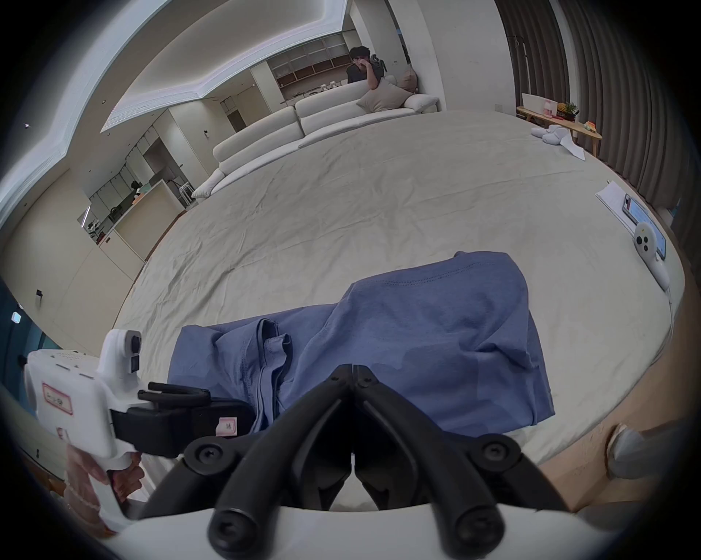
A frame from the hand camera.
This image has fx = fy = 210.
Give the range difference of point (197,129) relative to point (324,316). In centimetres, please. ~296.2 centimeters
Which has the lower depth value, point (269,263) or point (226,230)? point (269,263)
Give the depth of point (349,105) relative to the camera. In centimetres, please. ~168.0 centimeters
What's the z-distance of point (291,253) from the camera, in centimetres? ~32.4 centimeters
how far away is point (436,297) from the camera in this shot
In centimetres, please. ~16.7 centimeters
What's the spatial distance between point (291,253) and point (349,105), in centimetres? ~224.8 centimeters
need distance point (436,297) to point (269,263)
In centimetres, please. ~26.5 centimeters
Distance between point (324,316) and point (197,129) please
In centimetres, please. ~595.2 centimeters
